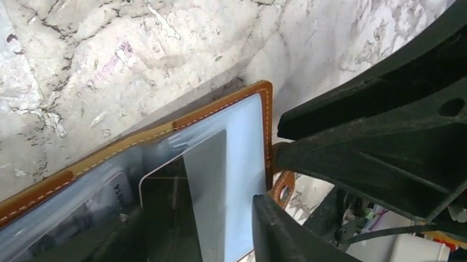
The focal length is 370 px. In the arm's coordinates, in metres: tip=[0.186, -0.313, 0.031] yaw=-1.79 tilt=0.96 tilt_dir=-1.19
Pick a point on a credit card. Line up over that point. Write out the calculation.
Credit card: at (182, 228)
Spot straight below the gripper: (183, 194)
Offset right in the image ≈ -0.001 m
Offset up in the image ≈ -0.017 m
Image right, in the arm's axes = (cos(yaw), sin(yaw)) = (cos(-1.79), sin(-1.79)) = (-0.217, -0.976)
Image up, in the arm's axes = (-sin(yaw), cos(yaw)) = (0.976, -0.217)
Move = offset right × image right + offset up × image up = -0.001 × (-0.217, -0.976) + (-0.017) × (0.976, -0.217) = (-0.016, 0.005) m
New position = tip + move = (0.186, -0.313) + (-0.016, 0.005) = (0.170, -0.308) m
Distance to move = √((-0.016)² + 0.005²) = 0.017 m
Lined up to begin with (within 0.02 m)? 0.017 < 0.02, so yes
